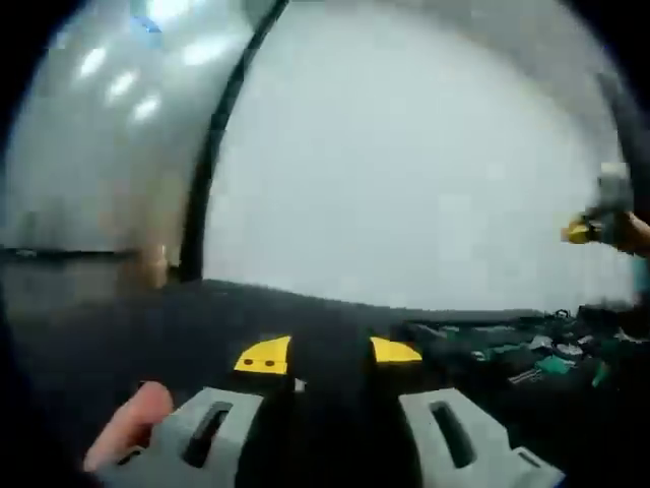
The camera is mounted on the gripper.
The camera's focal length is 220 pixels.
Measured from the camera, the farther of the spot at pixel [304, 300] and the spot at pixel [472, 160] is the spot at pixel [472, 160].
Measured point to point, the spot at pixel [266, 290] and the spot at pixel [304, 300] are 5 inches apart.
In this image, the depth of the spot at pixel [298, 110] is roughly 23 inches.
